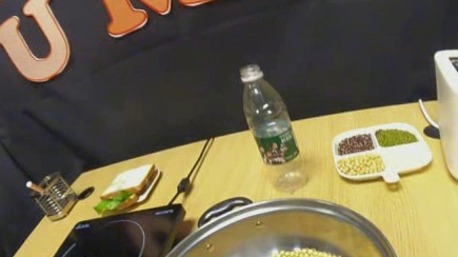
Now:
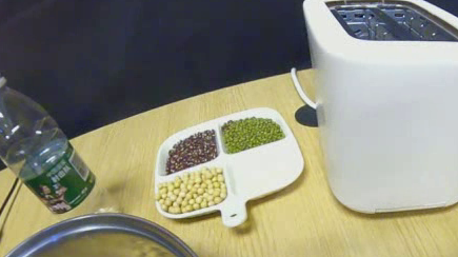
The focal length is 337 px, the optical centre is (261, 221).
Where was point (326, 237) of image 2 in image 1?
[446, 199]
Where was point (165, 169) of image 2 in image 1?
[339, 152]
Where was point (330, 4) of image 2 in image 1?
[451, 59]
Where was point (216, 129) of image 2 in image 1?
[371, 133]
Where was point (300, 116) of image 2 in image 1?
[427, 131]
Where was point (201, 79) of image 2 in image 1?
[352, 101]
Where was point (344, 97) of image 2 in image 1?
out of view
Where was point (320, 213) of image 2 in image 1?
[442, 184]
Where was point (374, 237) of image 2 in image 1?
out of view
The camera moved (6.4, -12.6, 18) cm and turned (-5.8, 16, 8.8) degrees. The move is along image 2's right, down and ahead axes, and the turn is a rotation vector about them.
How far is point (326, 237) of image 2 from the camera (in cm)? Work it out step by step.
Same point in image 1: (446, 199)
Lens distortion: too large to triangulate
Depth: about 28.1 cm
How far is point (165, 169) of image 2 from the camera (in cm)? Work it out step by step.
Same point in image 1: (339, 152)
Lens distortion: too large to triangulate
Depth: about 38.0 cm
